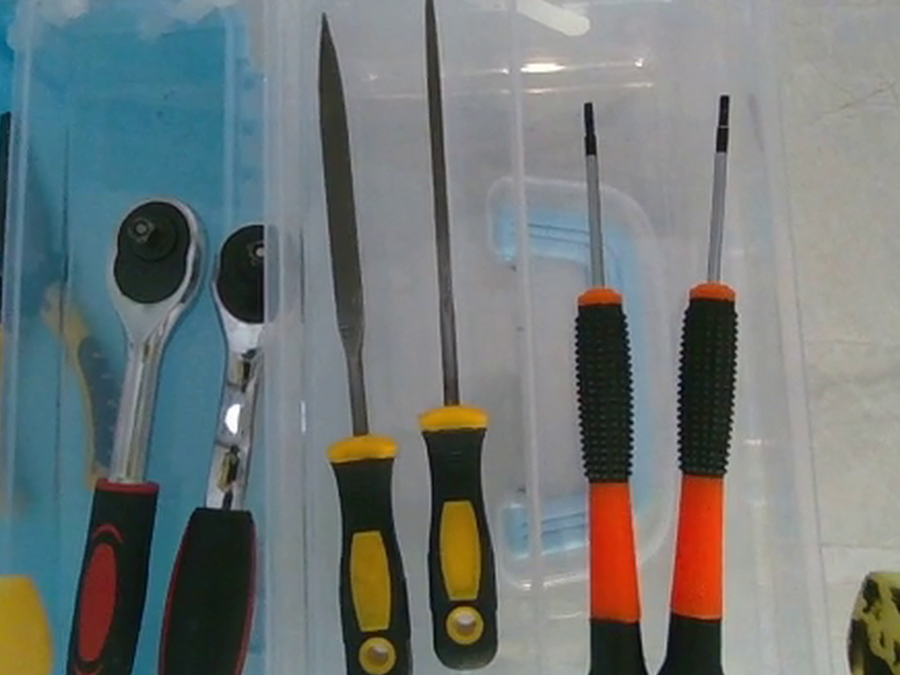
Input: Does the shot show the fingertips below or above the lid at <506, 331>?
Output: Below.
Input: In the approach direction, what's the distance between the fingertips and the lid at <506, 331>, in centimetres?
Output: 21.4 centimetres.
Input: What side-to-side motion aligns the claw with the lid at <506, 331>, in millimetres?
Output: 26 millimetres to the right.
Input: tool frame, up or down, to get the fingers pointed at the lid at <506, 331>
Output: Down.
